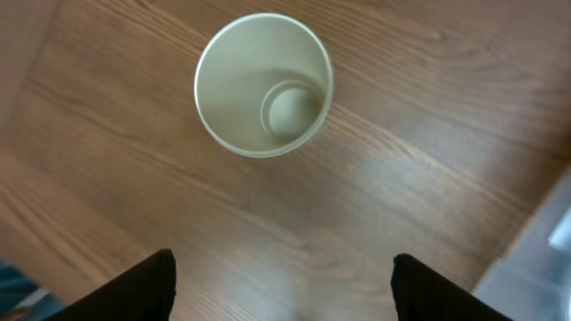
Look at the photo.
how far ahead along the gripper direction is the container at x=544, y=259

15.6 cm

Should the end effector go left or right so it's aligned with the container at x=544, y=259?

right

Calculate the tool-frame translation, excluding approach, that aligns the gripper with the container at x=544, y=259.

27.2 cm right, 15.3 cm down

